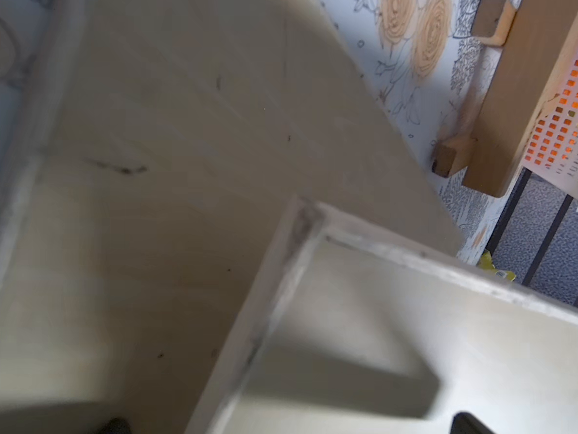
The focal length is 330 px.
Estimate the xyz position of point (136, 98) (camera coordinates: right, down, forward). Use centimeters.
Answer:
(-3.3, -2.4, 7.3)

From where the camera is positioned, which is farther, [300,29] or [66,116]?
[300,29]

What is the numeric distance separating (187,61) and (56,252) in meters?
0.05

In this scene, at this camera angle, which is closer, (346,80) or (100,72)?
(100,72)

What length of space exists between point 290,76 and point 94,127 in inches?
2.32

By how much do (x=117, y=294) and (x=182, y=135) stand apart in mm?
41

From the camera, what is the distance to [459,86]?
225mm

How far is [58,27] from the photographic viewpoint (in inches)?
2.35

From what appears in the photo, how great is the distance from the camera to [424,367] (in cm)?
8.8

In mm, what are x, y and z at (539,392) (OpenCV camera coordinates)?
(97, 64, 123)

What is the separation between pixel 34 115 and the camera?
61 millimetres

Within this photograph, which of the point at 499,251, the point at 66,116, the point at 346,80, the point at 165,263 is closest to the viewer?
the point at 66,116

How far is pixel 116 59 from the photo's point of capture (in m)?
0.07

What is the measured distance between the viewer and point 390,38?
143 millimetres

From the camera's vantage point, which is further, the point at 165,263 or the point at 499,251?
the point at 499,251

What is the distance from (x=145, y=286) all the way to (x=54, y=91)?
47mm

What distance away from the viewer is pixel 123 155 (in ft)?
0.24

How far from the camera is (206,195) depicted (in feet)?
0.30

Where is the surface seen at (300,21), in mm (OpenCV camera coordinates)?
(3, -53, 101)

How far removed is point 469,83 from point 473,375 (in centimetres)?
20.5

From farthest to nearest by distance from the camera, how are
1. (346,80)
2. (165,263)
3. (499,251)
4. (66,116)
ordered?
(499,251)
(346,80)
(165,263)
(66,116)

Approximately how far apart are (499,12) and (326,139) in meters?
0.16

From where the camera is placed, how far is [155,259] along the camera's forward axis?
8.7 cm
